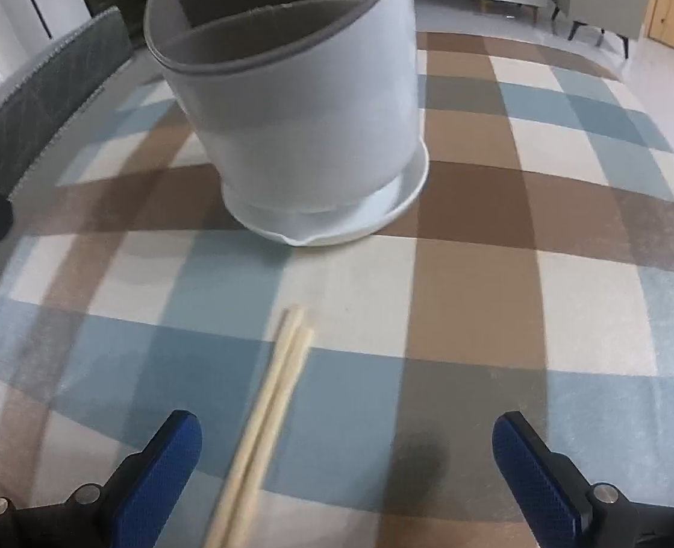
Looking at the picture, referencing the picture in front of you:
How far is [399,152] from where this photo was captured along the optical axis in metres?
0.161

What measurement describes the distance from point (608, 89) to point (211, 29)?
14.16 inches

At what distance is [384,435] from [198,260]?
13.6 centimetres

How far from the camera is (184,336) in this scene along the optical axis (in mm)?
173

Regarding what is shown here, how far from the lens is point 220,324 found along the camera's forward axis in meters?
0.173

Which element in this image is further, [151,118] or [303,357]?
[151,118]

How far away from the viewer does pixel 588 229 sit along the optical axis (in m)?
0.173

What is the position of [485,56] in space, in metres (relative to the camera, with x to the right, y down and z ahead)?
(0.145, -0.222, 0.305)

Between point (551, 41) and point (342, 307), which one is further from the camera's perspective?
point (551, 41)

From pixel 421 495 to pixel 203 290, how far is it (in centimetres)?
14.3

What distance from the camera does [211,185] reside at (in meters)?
0.236

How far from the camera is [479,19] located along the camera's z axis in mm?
1298

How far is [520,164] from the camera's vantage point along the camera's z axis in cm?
20.8

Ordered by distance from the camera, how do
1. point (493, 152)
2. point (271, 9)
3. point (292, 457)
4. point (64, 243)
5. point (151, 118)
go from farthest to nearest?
point (151, 118)
point (64, 243)
point (493, 152)
point (292, 457)
point (271, 9)

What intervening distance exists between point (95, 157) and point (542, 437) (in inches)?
16.66

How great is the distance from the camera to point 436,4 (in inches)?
56.97

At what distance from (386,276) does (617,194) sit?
166 mm

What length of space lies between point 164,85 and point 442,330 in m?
0.428

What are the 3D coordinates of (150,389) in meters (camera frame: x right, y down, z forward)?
(-0.092, 0.054, 0.159)

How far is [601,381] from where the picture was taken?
12.8 centimetres

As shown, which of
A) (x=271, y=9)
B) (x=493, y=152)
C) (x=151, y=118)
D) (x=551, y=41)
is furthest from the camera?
(x=551, y=41)

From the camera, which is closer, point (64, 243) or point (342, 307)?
point (342, 307)

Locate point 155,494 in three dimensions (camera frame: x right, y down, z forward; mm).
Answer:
(-46, 53, 73)
